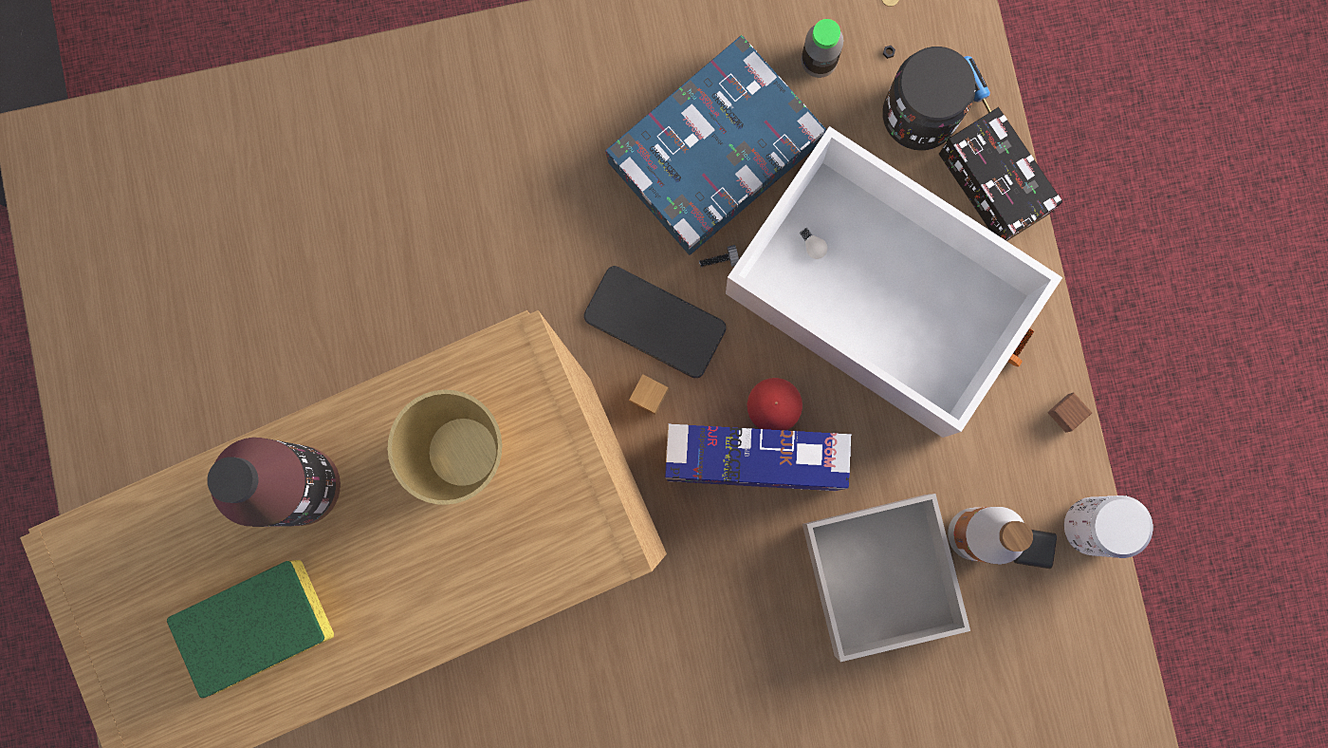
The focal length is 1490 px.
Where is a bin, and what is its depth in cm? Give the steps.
Pixel: (886, 577)
Edge pixels: (869, 508), (903, 646)
Size in pixels = √((903 - 869)² + (646 - 508)²) = 142 px
True size ≈ 15.9 cm
Distance from the camera = focal length × true size / size in pixels = 1490 × 15.9 / 142 = 166.8 cm
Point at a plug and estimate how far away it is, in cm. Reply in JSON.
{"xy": [1040, 551], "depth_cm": 166.9}
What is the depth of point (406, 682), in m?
1.695
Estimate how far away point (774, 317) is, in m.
1.666
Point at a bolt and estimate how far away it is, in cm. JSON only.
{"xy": [1015, 357], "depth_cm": 169.2}
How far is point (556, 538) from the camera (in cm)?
113.9
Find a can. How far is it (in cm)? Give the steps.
Pixel: (1109, 526)
Edge pixels: (1108, 496), (1108, 556)
Size in pixels = 556 - 496 = 60 px
True size ≈ 6.3 cm
Distance from the camera = focal length × true size / size in pixels = 1490 × 6.3 / 60 = 156.4 cm
